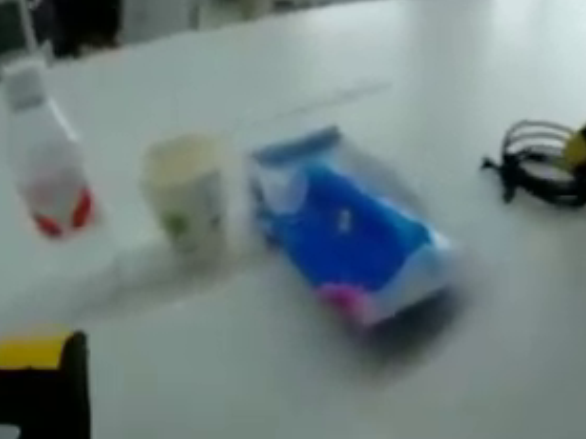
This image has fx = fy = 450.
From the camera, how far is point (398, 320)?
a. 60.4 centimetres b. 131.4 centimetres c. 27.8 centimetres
c.

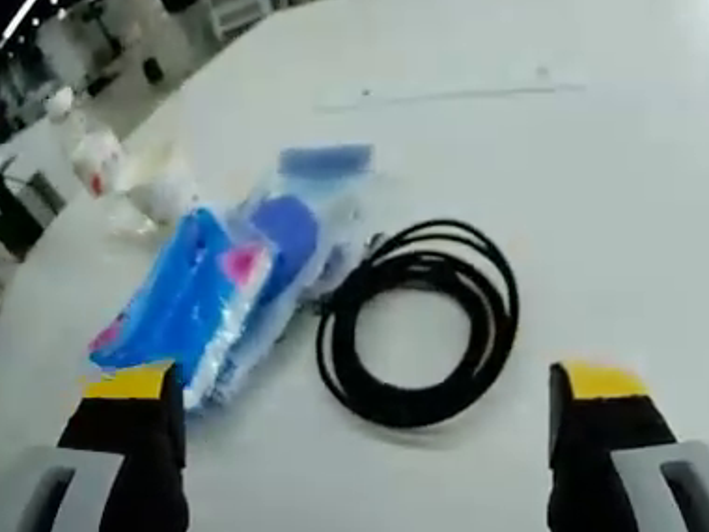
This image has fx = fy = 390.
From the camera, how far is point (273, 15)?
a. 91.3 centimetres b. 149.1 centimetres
a.

